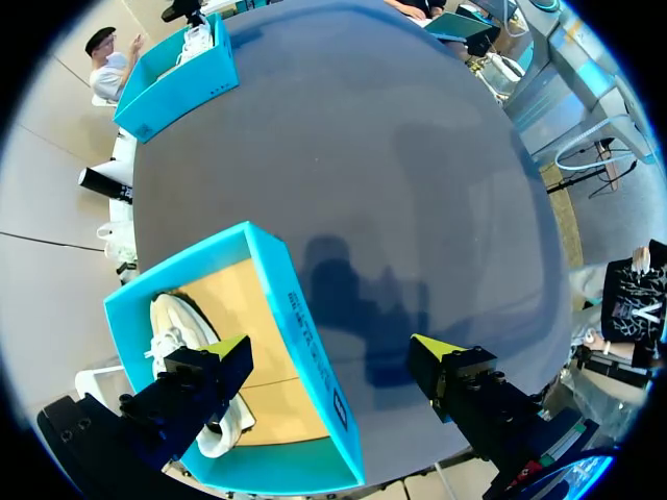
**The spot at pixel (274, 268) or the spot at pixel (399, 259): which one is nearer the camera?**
the spot at pixel (274, 268)

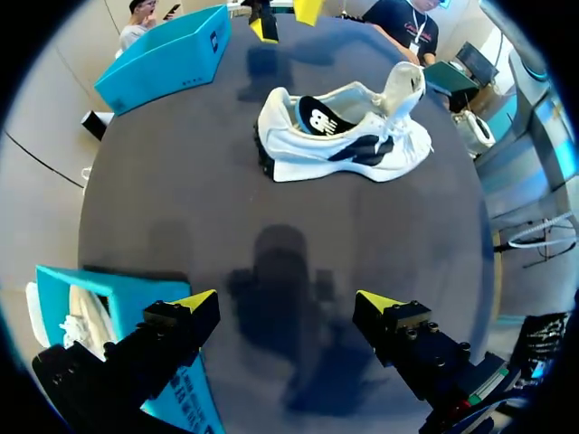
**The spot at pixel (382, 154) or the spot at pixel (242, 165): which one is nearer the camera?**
the spot at pixel (382, 154)

